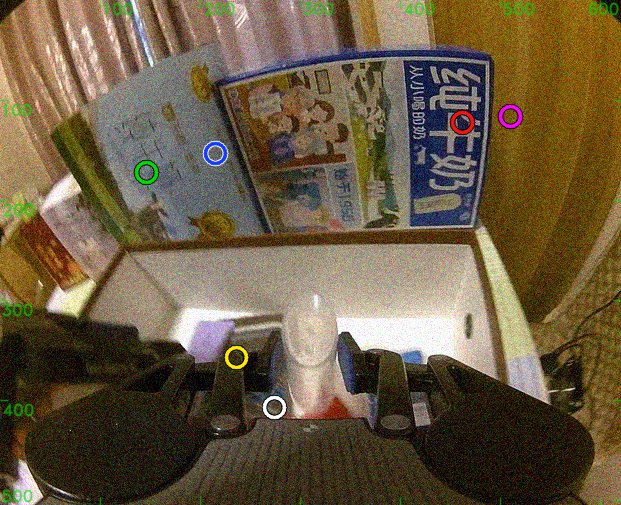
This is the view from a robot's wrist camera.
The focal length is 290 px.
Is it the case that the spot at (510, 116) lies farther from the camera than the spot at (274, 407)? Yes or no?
Yes.

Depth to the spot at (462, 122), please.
Approx. 24.0 cm.

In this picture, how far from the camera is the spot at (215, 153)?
Approx. 26.5 cm.

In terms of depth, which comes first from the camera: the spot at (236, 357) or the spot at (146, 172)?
The spot at (236, 357).

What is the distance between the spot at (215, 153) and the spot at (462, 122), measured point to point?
Approx. 25.4 cm.

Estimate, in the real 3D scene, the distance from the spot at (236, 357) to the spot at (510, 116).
Approx. 46.0 cm.

